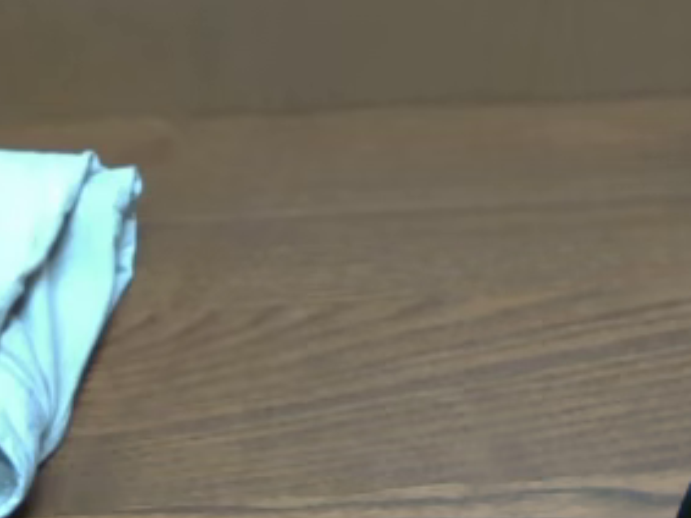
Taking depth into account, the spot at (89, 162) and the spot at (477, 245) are 22 centimetres apart.
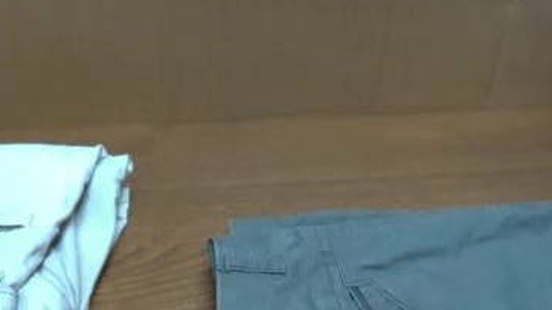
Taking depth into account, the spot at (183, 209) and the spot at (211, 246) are 9 centimetres apart.
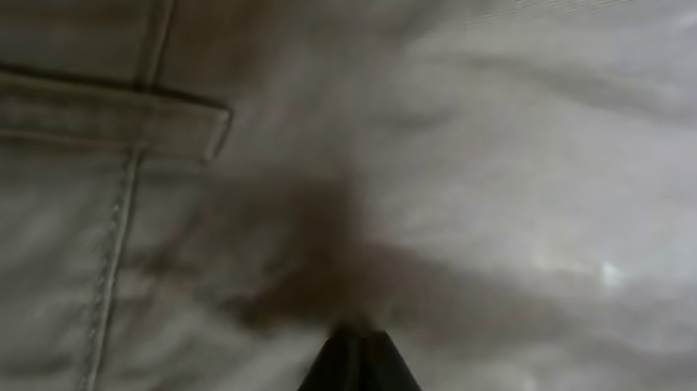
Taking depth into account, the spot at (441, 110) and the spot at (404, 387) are 5 centimetres apart.
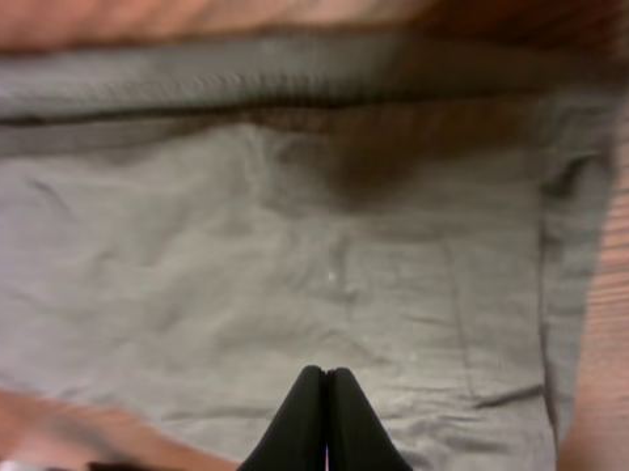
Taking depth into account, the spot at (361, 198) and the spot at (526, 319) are 8 centimetres apart.
